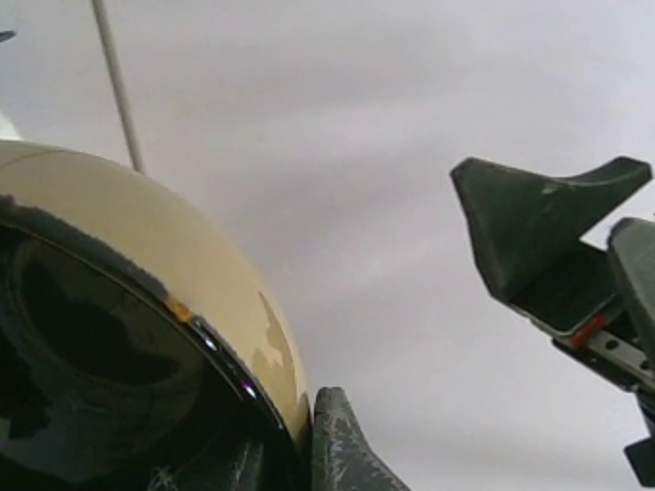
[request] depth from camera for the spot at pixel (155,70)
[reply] Roughly 52.7 cm
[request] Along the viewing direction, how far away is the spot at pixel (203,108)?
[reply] Roughly 54.1 cm
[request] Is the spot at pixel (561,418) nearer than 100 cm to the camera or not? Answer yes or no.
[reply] Yes
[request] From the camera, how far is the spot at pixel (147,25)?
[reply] Roughly 51.0 cm
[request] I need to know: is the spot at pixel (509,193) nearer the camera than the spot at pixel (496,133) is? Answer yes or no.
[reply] Yes
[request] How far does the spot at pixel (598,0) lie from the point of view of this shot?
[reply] Roughly 49.6 cm
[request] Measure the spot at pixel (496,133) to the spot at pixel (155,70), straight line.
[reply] Roughly 24.7 cm
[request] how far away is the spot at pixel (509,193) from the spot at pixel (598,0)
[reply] Roughly 22.8 cm
